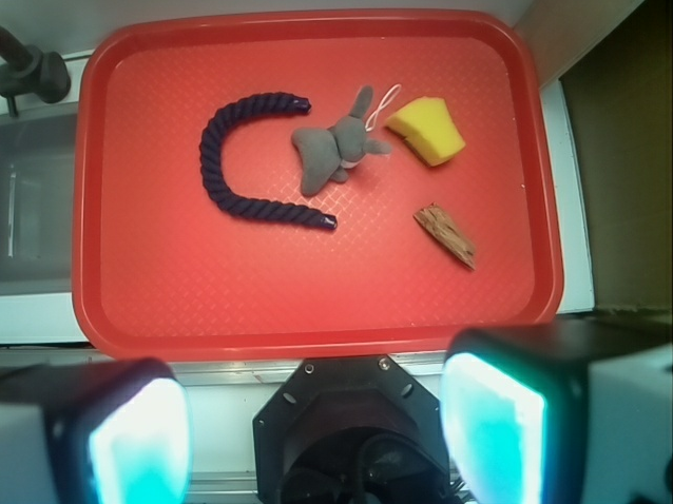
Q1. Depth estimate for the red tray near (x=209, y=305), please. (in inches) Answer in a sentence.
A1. From the lens, the red tray near (x=209, y=305) is about 11.0 inches away.

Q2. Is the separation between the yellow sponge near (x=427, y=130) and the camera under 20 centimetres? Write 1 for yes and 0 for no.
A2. 0

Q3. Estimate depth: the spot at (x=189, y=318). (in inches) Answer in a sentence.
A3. The spot at (x=189, y=318) sits 11.0 inches from the camera.

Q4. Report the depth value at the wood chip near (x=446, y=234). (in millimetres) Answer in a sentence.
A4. Seen from the camera, the wood chip near (x=446, y=234) lies at a depth of 280 millimetres.

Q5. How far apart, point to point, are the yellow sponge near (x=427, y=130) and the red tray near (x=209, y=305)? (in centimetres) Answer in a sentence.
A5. The actual distance between the yellow sponge near (x=427, y=130) and the red tray near (x=209, y=305) is close to 22.5 centimetres.

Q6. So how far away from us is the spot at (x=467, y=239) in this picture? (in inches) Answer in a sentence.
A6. Along the camera's viewing axis, the spot at (x=467, y=239) is 11.3 inches out.

